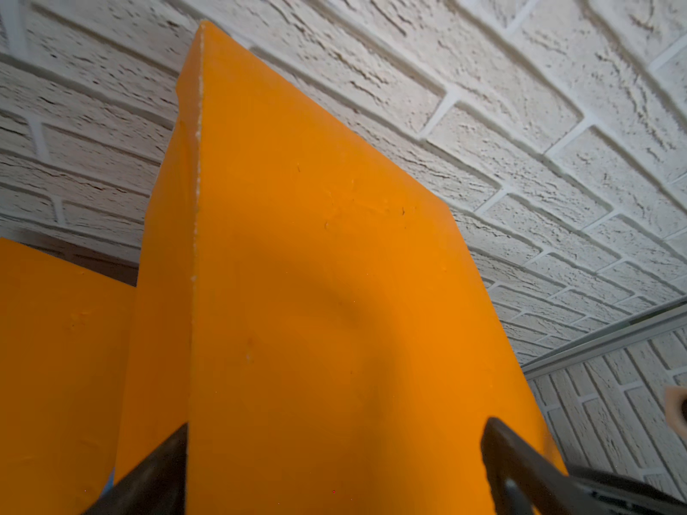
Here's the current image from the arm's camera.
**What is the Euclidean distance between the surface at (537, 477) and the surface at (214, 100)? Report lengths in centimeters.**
roughly 16.0 cm

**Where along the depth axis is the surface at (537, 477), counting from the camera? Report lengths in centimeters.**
roughly 6.6 cm

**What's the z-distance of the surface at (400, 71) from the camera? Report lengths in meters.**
roughly 0.243 m

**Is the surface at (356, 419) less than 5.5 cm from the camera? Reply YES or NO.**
NO

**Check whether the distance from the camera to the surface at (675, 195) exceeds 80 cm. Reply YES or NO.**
NO

